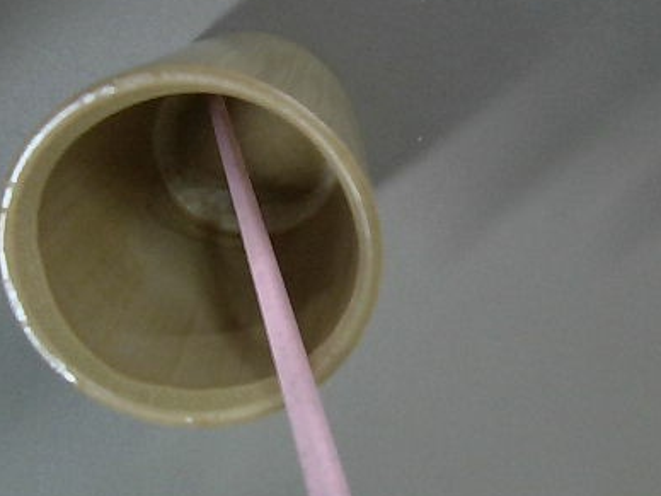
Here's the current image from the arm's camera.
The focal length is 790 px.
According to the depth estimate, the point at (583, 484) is 13.1 in from the camera.
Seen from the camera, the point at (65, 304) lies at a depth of 7.1 in.
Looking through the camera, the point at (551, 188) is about 11.5 in away.
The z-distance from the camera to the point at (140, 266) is 9.0 in.
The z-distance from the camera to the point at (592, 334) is 12.2 in.
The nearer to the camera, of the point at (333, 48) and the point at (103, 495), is the point at (333, 48).
